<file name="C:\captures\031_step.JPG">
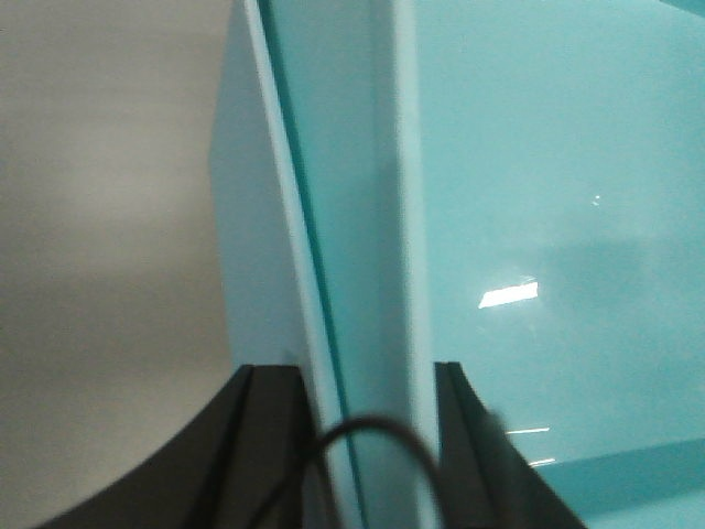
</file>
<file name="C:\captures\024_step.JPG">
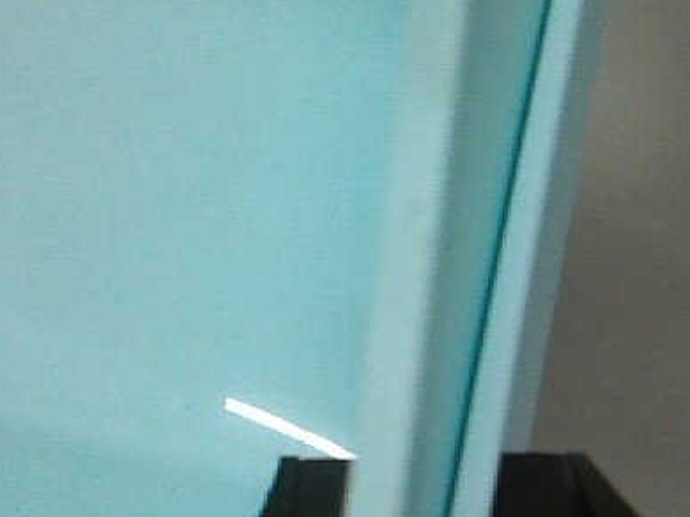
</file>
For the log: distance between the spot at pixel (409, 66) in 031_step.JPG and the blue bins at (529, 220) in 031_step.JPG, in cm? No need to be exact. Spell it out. fourteen centimetres
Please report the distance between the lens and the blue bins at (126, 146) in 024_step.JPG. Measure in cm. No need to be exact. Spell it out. twenty centimetres
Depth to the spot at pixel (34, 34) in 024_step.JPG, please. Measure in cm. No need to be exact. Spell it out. twenty-one centimetres
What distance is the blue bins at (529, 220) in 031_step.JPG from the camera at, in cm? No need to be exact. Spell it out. twenty-one centimetres
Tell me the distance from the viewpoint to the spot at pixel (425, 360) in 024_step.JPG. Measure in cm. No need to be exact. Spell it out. eight centimetres
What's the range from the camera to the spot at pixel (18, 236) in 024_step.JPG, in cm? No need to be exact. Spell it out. twenty-one centimetres
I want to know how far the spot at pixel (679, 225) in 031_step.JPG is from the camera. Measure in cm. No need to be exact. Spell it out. twenty-five centimetres
